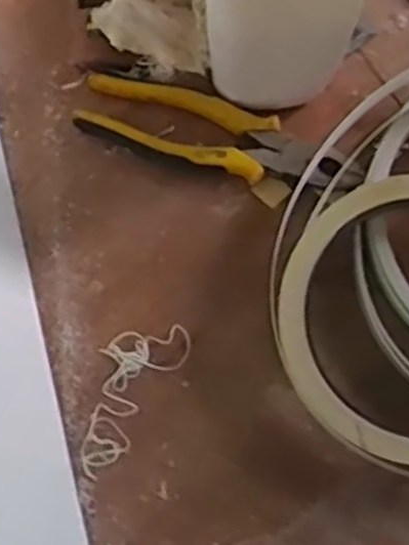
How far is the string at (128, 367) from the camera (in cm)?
54.3
